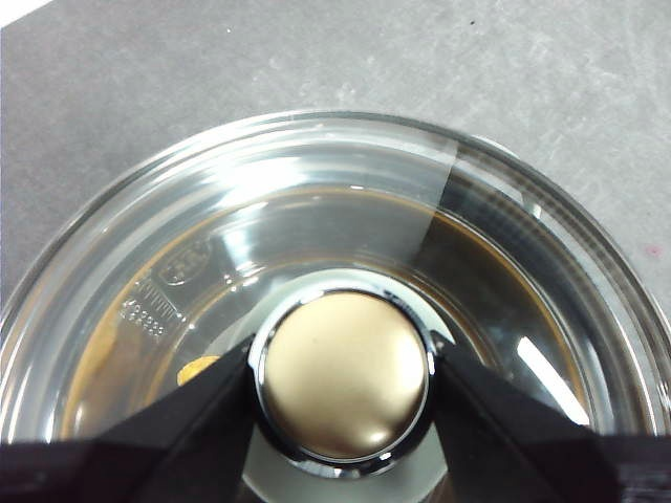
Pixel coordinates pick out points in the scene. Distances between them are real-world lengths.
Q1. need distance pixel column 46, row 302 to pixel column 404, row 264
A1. In the real scene, pixel column 46, row 302 and pixel column 404, row 264 are separated by 5.3 inches, point to point.

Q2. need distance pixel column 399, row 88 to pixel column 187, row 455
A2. In the real scene, pixel column 399, row 88 and pixel column 187, row 455 are separated by 15.2 inches, point to point.

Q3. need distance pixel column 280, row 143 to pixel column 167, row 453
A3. In the real scene, pixel column 280, row 143 and pixel column 167, row 453 are separated by 5.4 inches, point to point.

